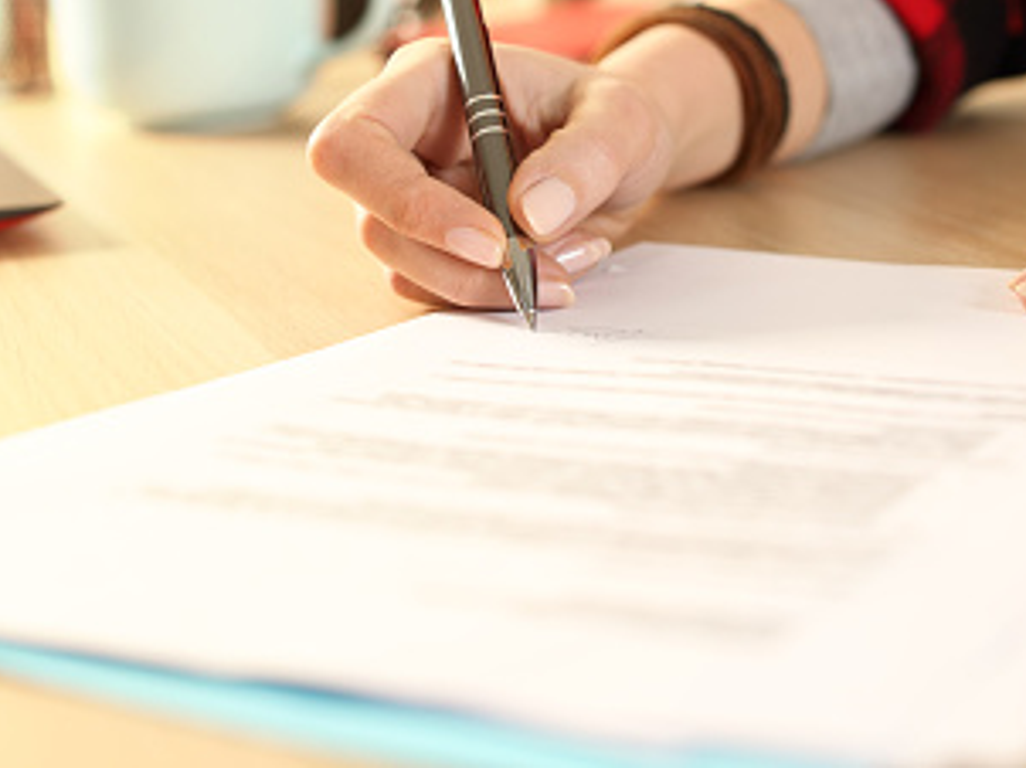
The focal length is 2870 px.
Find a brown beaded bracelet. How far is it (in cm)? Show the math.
Location: (749, 76)
Opposite edges: (667, 8), (783, 137)
Size in pixels = √((783 − 667)² + (137 − 8)²) = 173 px
Physical size ≈ 5.5 cm
Depth = focal length × physical size / size in pixels = 2870 × 5.5 / 173 = 91.2 cm
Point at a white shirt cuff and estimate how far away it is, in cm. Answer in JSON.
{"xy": [837, 35], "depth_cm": 95.5}
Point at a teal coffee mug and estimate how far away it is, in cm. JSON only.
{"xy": [205, 11], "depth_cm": 104.7}
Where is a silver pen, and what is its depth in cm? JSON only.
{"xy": [473, 56], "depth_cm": 79.3}
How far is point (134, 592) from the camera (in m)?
0.60
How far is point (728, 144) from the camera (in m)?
0.91
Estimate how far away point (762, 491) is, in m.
0.62
